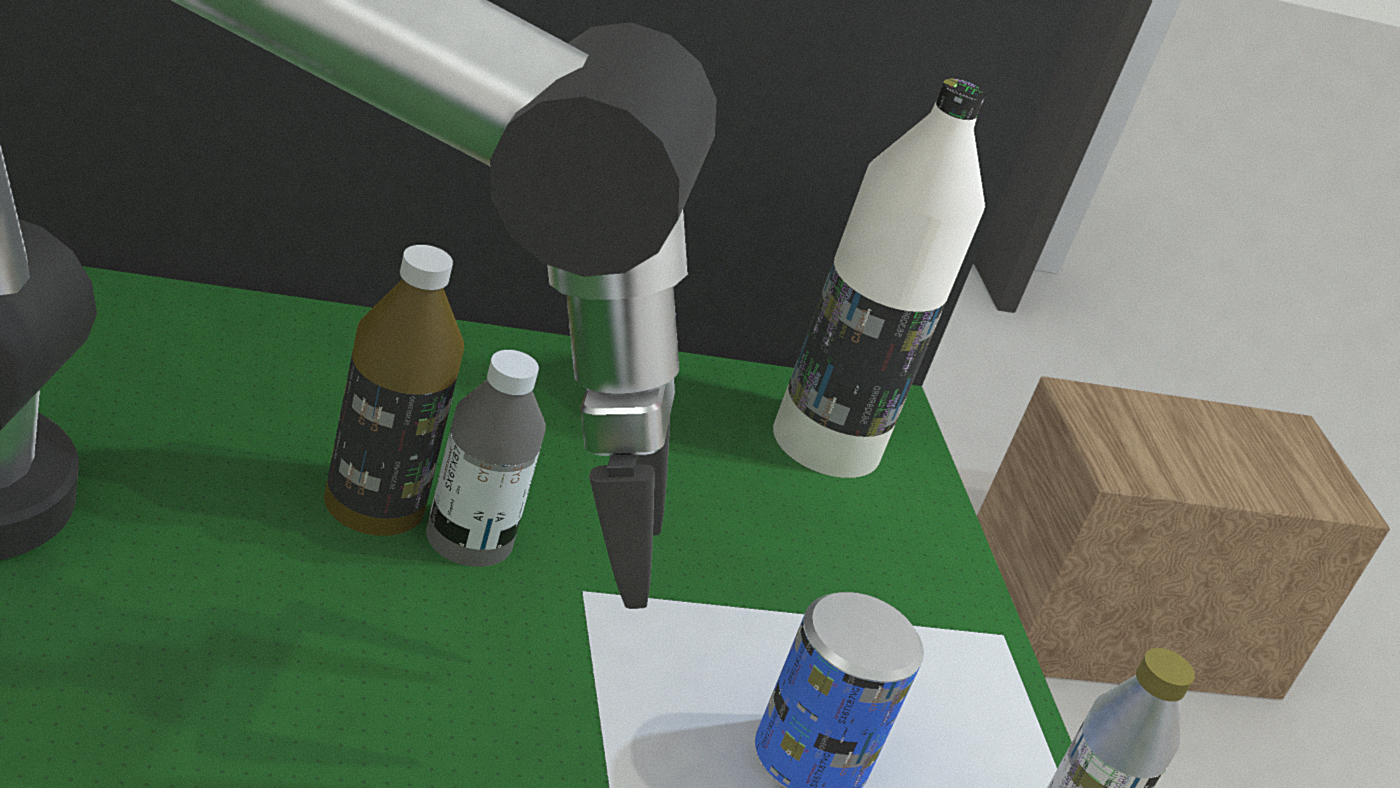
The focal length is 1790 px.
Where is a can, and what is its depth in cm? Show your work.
Pixel: (838, 692)
Opposite edges: (781, 672), (895, 719)
Span in the image = √((895 − 781)² + (719 − 672)²) = 123 px
Real span ≈ 7.2 cm
Depth = focal length × real span / span in the image = 1790 × 7.2 / 123 = 104.8 cm
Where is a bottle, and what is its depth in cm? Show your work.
Pixel: (396, 401)
Opposite edges: (347, 379), (451, 400)
Span in the image = √((451 − 347)² + (400 − 379)²) = 106 px
Real span ≈ 6.6 cm
Depth = focal length × real span / span in the image = 1790 × 6.6 / 106 = 111.5 cm
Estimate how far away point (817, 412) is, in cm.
134.0
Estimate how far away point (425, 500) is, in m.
1.180
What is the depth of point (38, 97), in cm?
126.3
